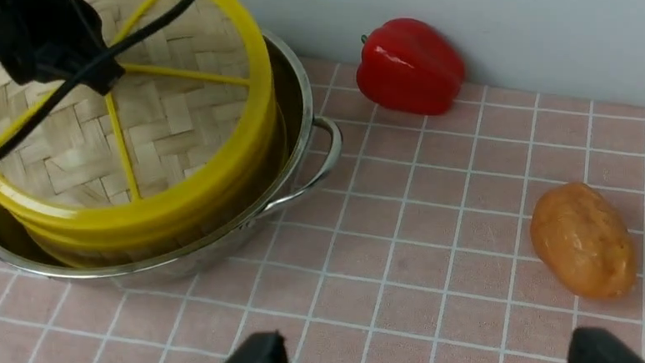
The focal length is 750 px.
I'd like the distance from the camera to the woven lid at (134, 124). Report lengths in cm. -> 57.7
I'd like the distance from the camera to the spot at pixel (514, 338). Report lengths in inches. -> 21.0
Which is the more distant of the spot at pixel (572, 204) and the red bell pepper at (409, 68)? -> red bell pepper at (409, 68)
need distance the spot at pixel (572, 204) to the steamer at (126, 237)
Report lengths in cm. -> 31.6
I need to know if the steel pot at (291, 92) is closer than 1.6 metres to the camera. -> Yes
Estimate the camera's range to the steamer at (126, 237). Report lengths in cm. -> 54.5
